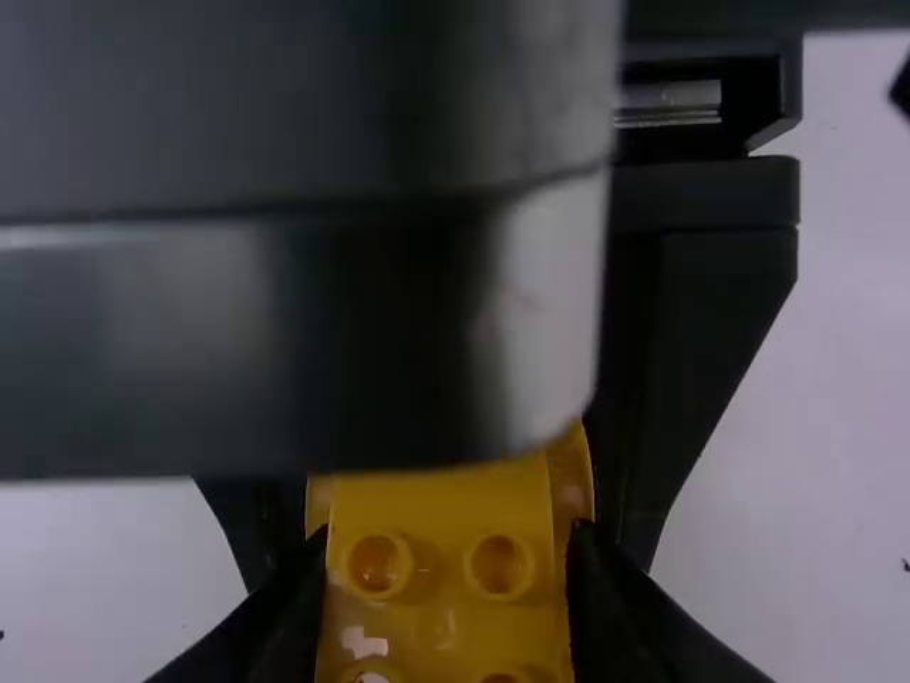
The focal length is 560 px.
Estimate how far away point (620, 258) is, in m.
0.076
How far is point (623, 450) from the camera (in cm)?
8.8
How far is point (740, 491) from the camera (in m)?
0.135
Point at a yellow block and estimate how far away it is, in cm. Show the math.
Pixel: (447, 558)
Endpoints: (327, 552), (563, 552)
Size in the image = 563 − 327 = 236 px
Physical size ≈ 3.7 cm
Depth = focal length × physical size ÷ size in the image = 560 × 3.7 ÷ 236 = 8.8 cm
